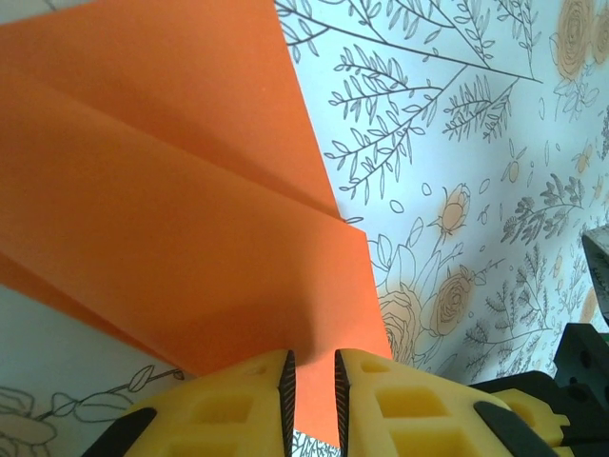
Compute the depth of the spot at pixel (x=327, y=442) in camera coordinates.
Answer: 4.4 in.
I'm trying to tell which is farther from the camera, the spot at pixel (x=451, y=296) or the spot at pixel (x=335, y=132).
Answer: The spot at pixel (x=451, y=296).
How far is the spot at pixel (x=494, y=360) from me, looking through this camera?
Answer: 7.5 in.
Tell me the distance from the camera to the orange paper located at (x=171, y=219).
Answer: 2.6 in.
Depth to the spot at pixel (x=203, y=170), please.
Answer: 2.7 in.
Straight-line distance, the orange paper located at (x=171, y=219) to the spot at pixel (x=335, y=132)?
Answer: 1.9 in.
What depth would a depth sensor at the camera report for the spot at pixel (x=171, y=42)?
Answer: 2.5 in.
From the camera, how far is the spot at pixel (x=238, y=182)?
Answer: 2.9 in.
